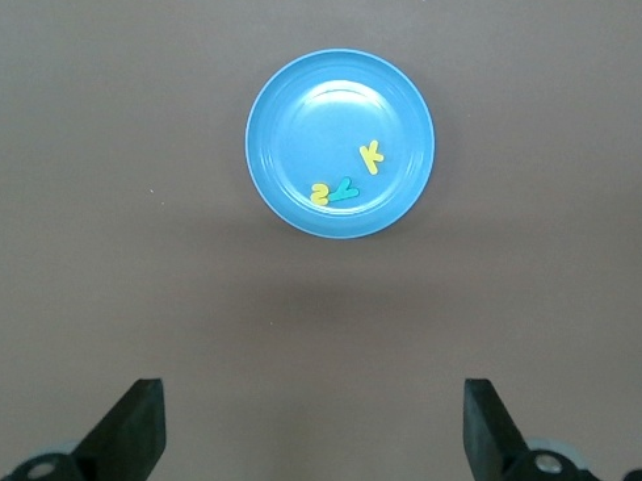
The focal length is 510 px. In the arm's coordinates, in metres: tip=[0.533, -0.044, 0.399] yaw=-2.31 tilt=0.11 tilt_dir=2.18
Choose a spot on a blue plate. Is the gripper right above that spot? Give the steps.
Blue plate: at (339, 136)
Going straight down, the gripper lands at: (347, 182)
Gap right in the picture ≈ -0.008 m
Gap up in the picture ≈ 0.050 m
Picture right, in the arm's axes = (cos(yaw), sin(yaw)) = (cos(-2.31), sin(-2.31)) = (-0.674, -0.739)
Picture up, in the arm's axes = (-sin(yaw), cos(yaw)) = (0.739, -0.674)
Move = gap right × picture right + gap up × picture up = -0.008 × (-0.674, -0.739) + 0.050 × (0.739, -0.674) = (0.042, -0.028) m
Goal = tip + move = (0.533, -0.044) + (0.042, -0.028) = (0.575, -0.072) m
Length of the move = √(0.042² + (-0.028)²) = 0.050 m
Lined up (within 0.02 m)? 0.050 ≥ 0.02, so no
